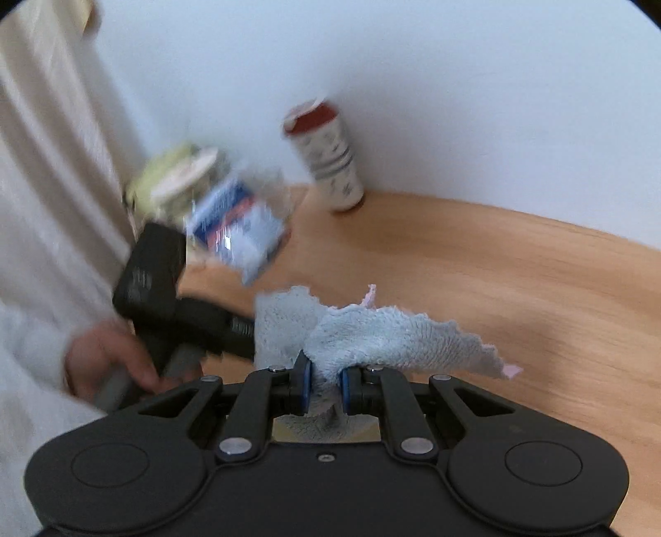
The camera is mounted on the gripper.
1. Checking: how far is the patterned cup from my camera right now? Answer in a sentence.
From where the picture was taken, the patterned cup is about 0.446 m away.
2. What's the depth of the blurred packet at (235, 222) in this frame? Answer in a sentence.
The estimated depth of the blurred packet at (235, 222) from the camera is 0.458 m.
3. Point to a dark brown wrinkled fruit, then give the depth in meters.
I'd need a view that shows the dark brown wrinkled fruit, and this one doesn't.
